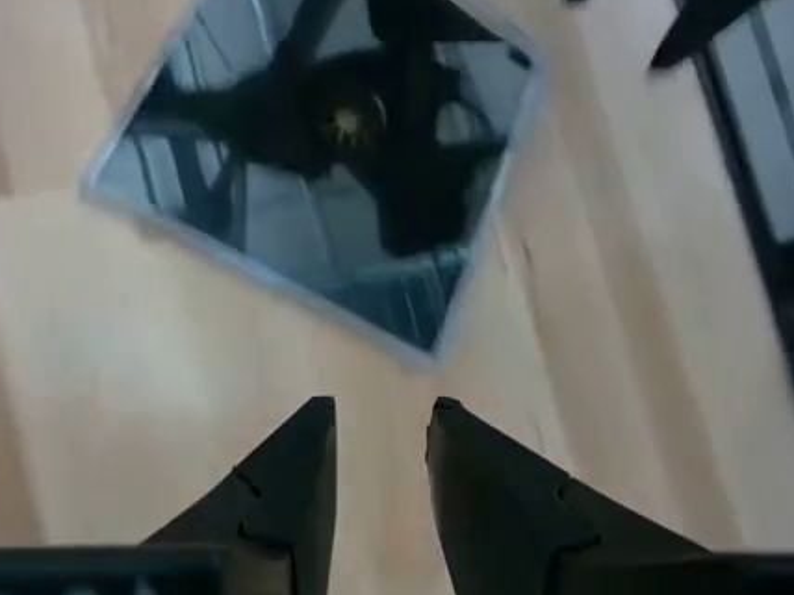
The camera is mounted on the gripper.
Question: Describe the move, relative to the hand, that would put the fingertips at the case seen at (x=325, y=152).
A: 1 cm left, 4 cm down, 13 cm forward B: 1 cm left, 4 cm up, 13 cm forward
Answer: B

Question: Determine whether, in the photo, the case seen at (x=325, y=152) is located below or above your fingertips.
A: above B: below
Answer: A

